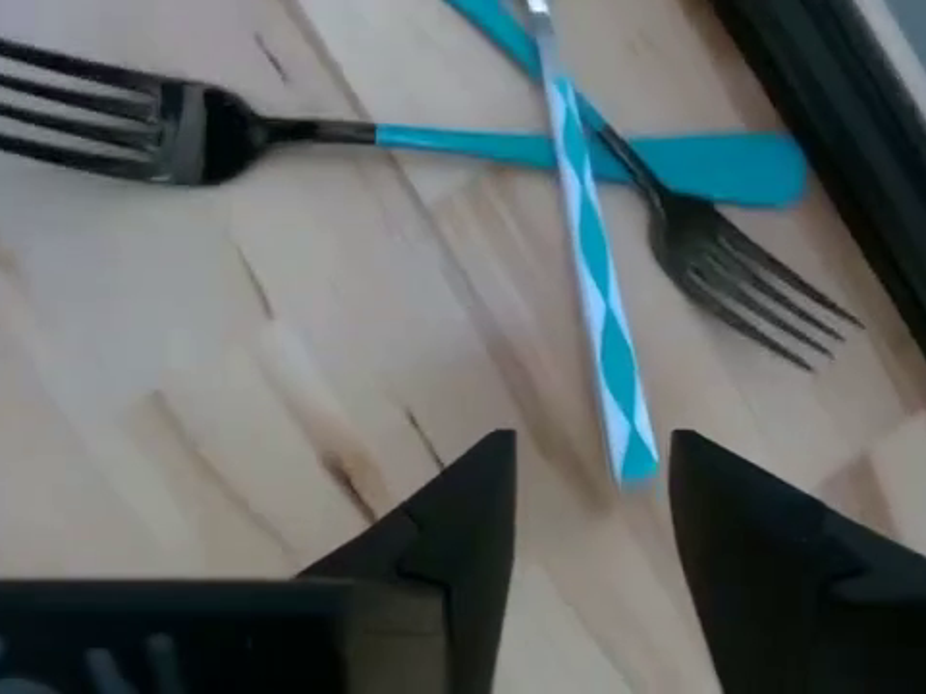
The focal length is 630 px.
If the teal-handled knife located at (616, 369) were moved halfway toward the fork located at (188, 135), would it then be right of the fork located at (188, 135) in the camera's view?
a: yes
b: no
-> a: yes
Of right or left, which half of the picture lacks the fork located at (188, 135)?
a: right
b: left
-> a: right
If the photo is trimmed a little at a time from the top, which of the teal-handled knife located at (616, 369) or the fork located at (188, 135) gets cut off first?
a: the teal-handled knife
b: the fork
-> b: the fork
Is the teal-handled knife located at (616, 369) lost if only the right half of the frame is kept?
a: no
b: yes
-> a: no
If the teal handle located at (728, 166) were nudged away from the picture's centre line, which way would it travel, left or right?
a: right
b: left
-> a: right
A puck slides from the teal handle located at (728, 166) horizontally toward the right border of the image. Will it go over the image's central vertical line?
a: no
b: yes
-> a: no
